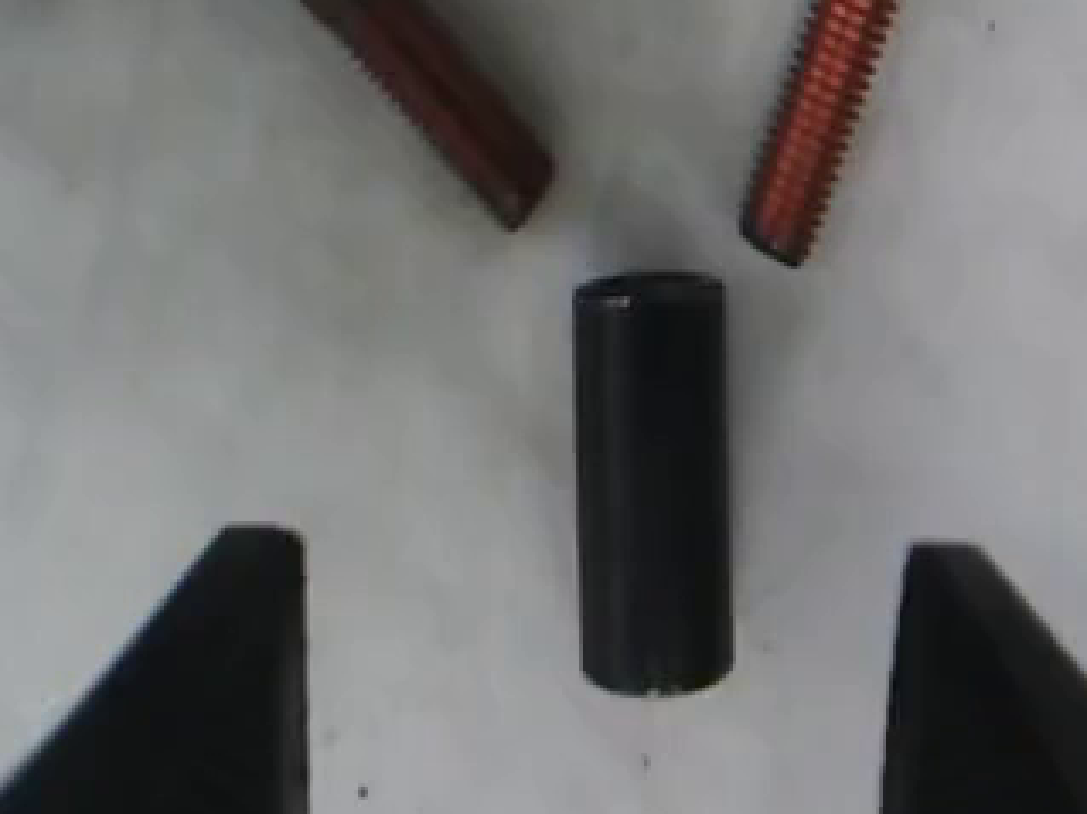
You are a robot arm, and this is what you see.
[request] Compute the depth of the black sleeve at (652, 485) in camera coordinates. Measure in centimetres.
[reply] 16.5 cm
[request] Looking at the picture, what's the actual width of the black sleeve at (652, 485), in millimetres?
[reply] 15 mm
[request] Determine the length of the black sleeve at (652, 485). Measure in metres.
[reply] 0.042 m
